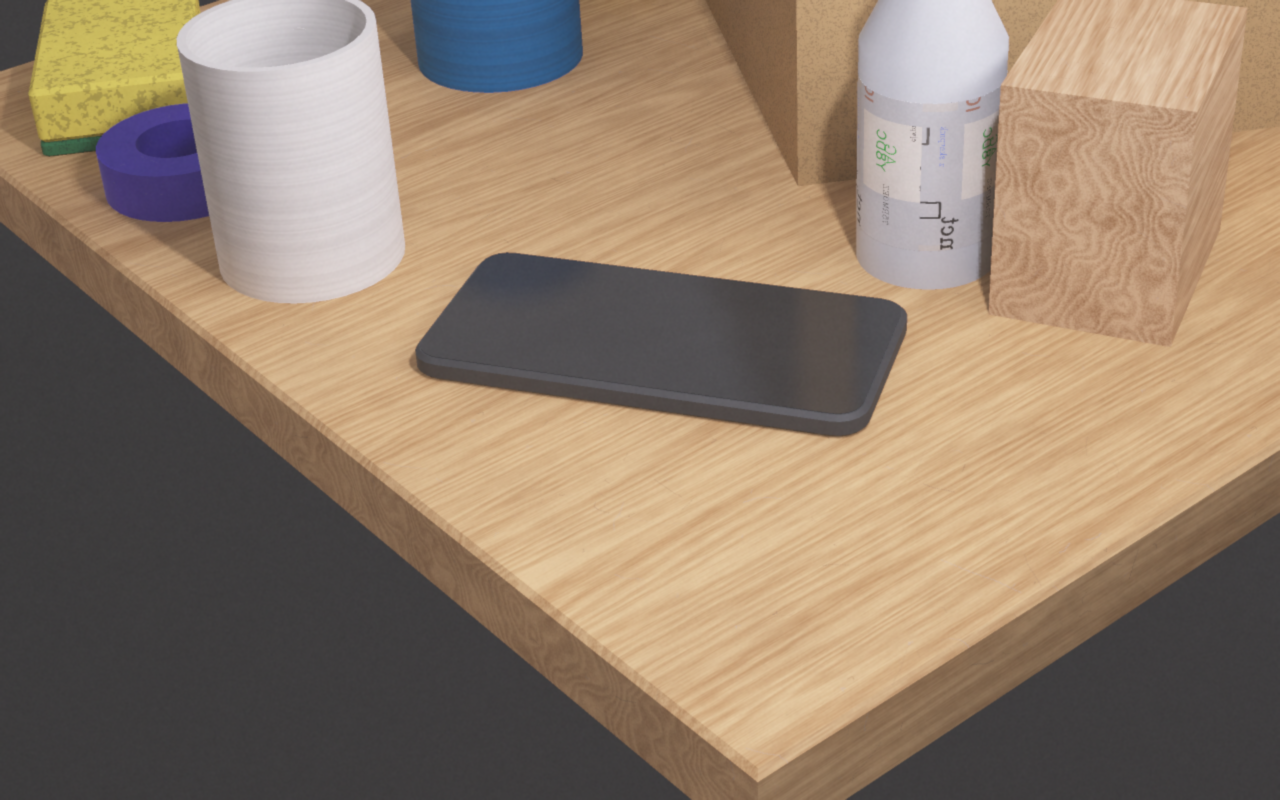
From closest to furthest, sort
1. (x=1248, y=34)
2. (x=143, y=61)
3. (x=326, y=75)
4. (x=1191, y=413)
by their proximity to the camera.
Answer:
(x=1191, y=413), (x=326, y=75), (x=1248, y=34), (x=143, y=61)

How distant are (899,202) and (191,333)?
24.4 cm

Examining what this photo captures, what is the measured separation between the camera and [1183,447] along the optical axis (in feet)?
1.995

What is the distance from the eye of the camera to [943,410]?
0.631 m

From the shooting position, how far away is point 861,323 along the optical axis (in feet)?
2.163

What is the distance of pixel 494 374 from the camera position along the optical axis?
2.129ft

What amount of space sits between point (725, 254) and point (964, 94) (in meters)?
0.109

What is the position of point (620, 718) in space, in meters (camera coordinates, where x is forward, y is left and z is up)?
(0.552, 0.005, -0.086)

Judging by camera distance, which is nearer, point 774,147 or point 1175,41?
point 1175,41

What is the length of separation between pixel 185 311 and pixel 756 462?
217mm

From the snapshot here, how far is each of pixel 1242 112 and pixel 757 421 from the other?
26.6 cm

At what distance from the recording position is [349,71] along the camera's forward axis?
0.669 metres

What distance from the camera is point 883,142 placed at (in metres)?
0.668

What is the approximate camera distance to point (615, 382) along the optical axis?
638 mm

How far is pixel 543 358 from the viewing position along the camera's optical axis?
2.137 feet

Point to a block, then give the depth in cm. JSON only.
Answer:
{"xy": [1114, 164], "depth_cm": 62.7}

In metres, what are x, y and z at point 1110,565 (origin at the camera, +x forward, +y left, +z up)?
(0.572, -0.132, -0.046)

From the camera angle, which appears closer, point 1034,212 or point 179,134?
point 1034,212

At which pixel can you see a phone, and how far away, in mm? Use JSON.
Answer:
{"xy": [668, 342], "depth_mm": 656}
